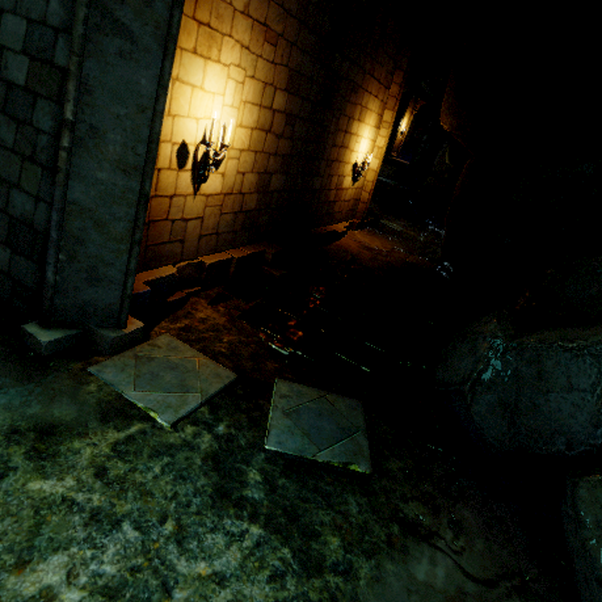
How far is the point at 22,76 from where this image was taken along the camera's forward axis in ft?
14.2

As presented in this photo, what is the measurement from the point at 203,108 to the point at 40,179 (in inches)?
80.4

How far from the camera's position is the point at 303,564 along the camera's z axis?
332 centimetres

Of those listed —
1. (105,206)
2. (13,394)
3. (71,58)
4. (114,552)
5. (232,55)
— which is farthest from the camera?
(232,55)

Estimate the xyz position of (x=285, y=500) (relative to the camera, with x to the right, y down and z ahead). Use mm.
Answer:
(-124, 1719, 3769)

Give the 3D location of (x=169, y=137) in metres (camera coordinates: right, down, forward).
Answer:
(-1.54, -1.95, 4.95)

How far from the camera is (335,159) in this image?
948 cm

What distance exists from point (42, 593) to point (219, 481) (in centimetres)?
134

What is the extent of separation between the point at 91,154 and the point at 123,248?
95 cm

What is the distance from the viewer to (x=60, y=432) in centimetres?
363

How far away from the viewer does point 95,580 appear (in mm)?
2776

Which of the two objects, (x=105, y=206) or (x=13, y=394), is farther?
(x=105, y=206)

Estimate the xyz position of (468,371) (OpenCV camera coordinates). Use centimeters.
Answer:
(201, 83, 494)

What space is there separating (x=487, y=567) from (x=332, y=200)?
819 centimetres

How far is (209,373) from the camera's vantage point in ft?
15.9

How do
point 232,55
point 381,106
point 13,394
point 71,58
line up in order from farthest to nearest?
point 381,106, point 232,55, point 13,394, point 71,58

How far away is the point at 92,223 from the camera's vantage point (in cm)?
421

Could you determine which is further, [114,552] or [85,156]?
[85,156]

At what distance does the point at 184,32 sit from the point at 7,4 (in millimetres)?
1717

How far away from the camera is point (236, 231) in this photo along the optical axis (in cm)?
705

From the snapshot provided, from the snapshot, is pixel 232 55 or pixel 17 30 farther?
pixel 232 55

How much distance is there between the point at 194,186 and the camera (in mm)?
5686

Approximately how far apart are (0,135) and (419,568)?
5.93 meters
